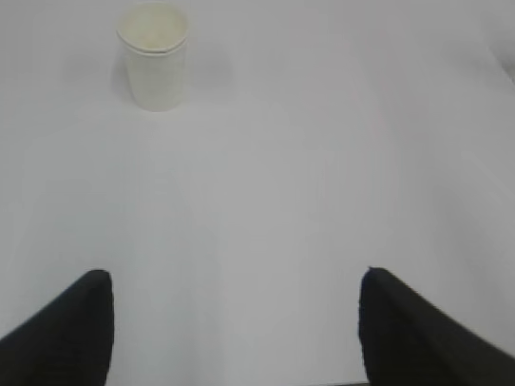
What does the paper cup located at (153, 30) measure lengthwise, in centimeters? 10.6 centimeters
Test: the paper cup located at (153, 30) width greater than 9 centimeters? Answer yes or no. no
How far away from the viewer does the paper cup located at (153, 30) sit, in centimeters? 48.1 centimeters
